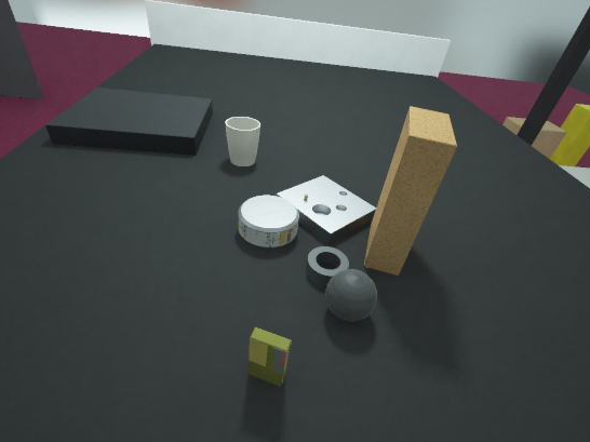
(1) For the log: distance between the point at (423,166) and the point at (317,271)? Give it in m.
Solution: 0.168m
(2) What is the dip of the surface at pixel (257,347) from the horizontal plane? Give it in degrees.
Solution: 89°
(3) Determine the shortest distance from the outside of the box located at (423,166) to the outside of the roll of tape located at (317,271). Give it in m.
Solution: 0.028m
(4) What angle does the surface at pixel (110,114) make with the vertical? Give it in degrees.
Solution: 90°
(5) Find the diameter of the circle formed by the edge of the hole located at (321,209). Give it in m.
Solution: 0.029m
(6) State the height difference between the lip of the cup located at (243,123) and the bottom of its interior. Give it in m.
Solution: 0.066m
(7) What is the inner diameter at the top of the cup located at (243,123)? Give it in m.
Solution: 0.057m
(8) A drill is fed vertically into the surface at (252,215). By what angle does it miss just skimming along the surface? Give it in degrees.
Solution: 90°
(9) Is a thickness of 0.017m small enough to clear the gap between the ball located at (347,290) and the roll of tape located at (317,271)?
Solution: no
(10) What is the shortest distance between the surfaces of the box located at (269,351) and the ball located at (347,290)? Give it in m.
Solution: 0.078m
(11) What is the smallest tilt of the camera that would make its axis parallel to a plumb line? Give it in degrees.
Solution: 52°
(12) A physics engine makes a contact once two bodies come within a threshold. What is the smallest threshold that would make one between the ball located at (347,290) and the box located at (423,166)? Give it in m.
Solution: 0.054m
